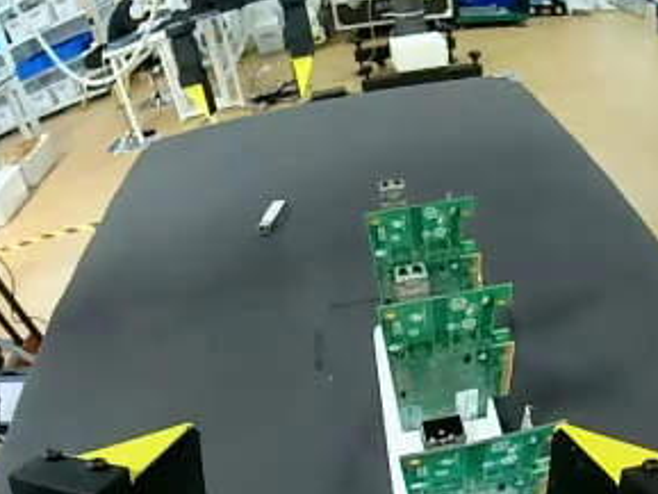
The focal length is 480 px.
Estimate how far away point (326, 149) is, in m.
0.66
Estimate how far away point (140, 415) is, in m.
0.36
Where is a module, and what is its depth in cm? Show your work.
Location: (451, 342)
Edge pixels: (392, 369), (513, 347)
Span in the image = sqrt((513 - 392)^2 + (369 - 347)^2) = 123 px
Real span ≈ 6.5 cm
Distance from the camera = focal length * real span / span in the image = 480 * 6.5 / 123 = 25.4 cm
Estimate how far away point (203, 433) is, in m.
0.35
